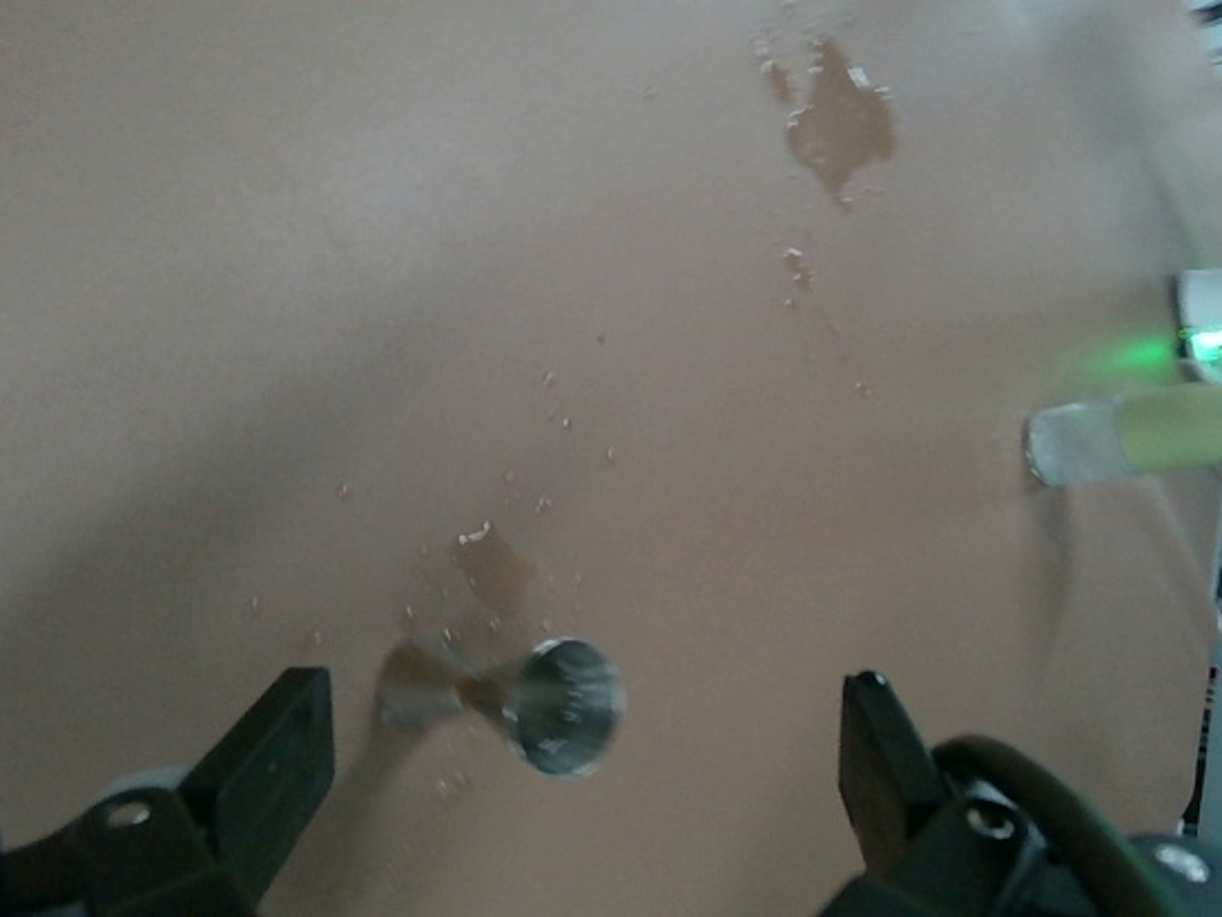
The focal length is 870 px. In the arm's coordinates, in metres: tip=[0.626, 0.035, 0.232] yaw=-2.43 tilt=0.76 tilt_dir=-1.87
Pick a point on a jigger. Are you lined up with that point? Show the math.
Jigger: at (554, 699)
Where the gripper would land, going straight down: (244, 687)
Gap right in the picture ≈ 0.076 m
Gap up in the picture ≈ -0.004 m
Picture right, in the arm's axes = (cos(yaw), sin(yaw)) = (cos(-2.43), sin(-2.43)) = (-0.757, -0.653)
Picture up, in the arm's axes = (-sin(yaw), cos(yaw)) = (0.653, -0.757)
Move = gap right × picture right + gap up × picture up = 0.076 × (-0.757, -0.653) + (-0.004) × (0.653, -0.757) = (-0.060, -0.047) m
Target = tip + move = (0.626, 0.035) + (-0.060, -0.047) = (0.566, -0.012) m
Distance to move = √((-0.060)² + (-0.047)²) = 0.076 m
Lined up (within 0.02 m)? 0.076 ≥ 0.02, so no
